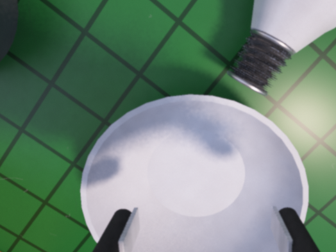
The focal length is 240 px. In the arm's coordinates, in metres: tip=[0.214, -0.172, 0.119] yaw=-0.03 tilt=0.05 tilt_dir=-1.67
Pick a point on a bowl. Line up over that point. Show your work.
Bowl: pixel (195, 181)
Where the gripper would land: (204, 169)
Offset right in the image ≈ -0.007 m
Offset up in the image ≈ -0.009 m
Image right, in the arm's axes = (cos(yaw), sin(yaw)) = (cos(-0.03), sin(-0.03)) = (1.000, -0.030)
Image up, in the arm's axes = (-sin(yaw), cos(yaw)) = (0.030, 1.000)
Move = offset right * image right + offset up * image up = -0.007 * (1.000, -0.030) + (-0.009) * (0.030, 1.000) = (-0.007, -0.009) m
Target = tip + move = (0.214, -0.172) + (-0.007, -0.009) = (0.207, -0.181) m
Length of the move = sqrt((-0.007)^2 + (-0.009)^2) = 0.011 m
Lined up to begin with (within 0.02 m)? 0.011 < 0.02, so yes
